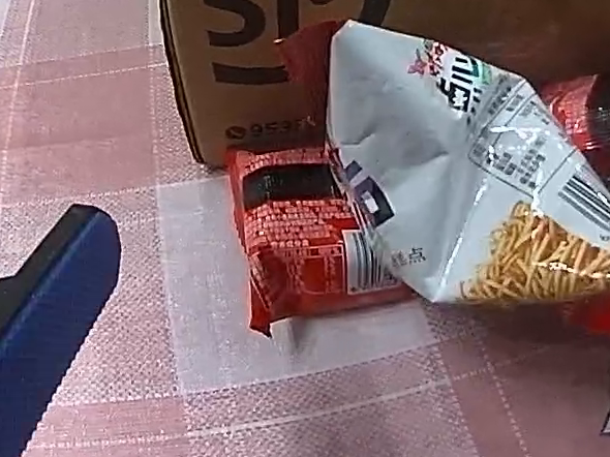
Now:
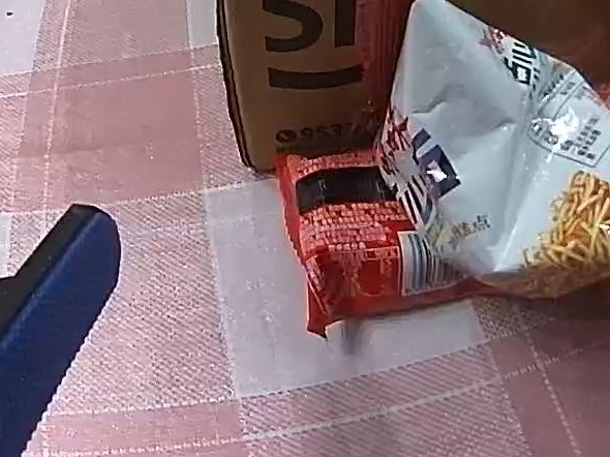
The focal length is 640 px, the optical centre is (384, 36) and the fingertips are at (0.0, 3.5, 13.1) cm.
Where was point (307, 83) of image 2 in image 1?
[252, 78]
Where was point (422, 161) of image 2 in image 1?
[356, 190]
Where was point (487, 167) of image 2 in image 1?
[422, 199]
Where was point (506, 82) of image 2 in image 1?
[440, 110]
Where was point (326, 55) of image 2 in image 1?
[270, 49]
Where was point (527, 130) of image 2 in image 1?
[468, 155]
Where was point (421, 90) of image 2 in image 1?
[349, 123]
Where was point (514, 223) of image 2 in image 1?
[451, 253]
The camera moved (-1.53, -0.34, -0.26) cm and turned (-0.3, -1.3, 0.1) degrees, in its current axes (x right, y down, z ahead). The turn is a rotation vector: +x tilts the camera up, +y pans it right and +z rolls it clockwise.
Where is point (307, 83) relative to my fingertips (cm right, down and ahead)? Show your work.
Match in image 1: (252, 78)
Lens distortion: small
With the camera's turn undone = (252, 78) rotated by (0.3, 1.3, -0.1) degrees = (267, 75)
Parallax in x = 267 - 307 = -40 px
Pixels from centre = 267 - 384 = -117 px
Depth = (focal length * move right - pixels from centre * move ahead) / parallax = (640 * (-1.53) - (-117) * (-0.26)) / (-40) = (-979.2 - 30.42) / (-40) = -1009.62 / (-40) = 25.2 cm
Right of the camera = (x - centre x) * depth / focal length = (307 - 384) * 25.2 / 640 = -3.0 cm
Down from the camera = (y - centre y) * depth / focal length = (83 - 36) * 25.2 / 640 = 1.9 cm
From the fingertips = (right, down, depth) - fingertips = (-3.0, 1.9, 25.2) - (0.0, 3.5, 13.1) = (-3.0, -1.6, 12.1) cm
Is that point where the fingertips would close? no
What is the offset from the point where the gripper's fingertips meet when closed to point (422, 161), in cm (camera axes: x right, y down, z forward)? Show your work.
Match in image 1: (356, 190)
Lens distortion: small
With the camera's turn undone = (356, 190) rotated by (0.3, 1.3, -0.1) degrees = (371, 186)
Parallax in x = 371 - 422 = -51 px
Pixels from centre = 371 - 384 = -13 px
Depth = (focal length * move right - pixels from centre * move ahead) / parallax = (640 * (-1.53) - (-13) * (-0.26)) / (-51) = (-979.2 - 3.38) / (-51) = -982.58 / (-51) = 19.3 cm
Right of the camera = (x - centre x) * depth / focal length = (422 - 384) * 19.3 / 640 = 1.1 cm
Down from the camera = (y - centre y) * depth / focal length = (161 - 36) * 19.3 / 640 = 3.8 cm
From the fingertips = (right, down, depth) - fingertips = (1.1, 3.8, 19.3) - (0.0, 3.5, 13.1) = (1.1, 0.3, 6.2) cm
Is that point where the fingertips would close? no
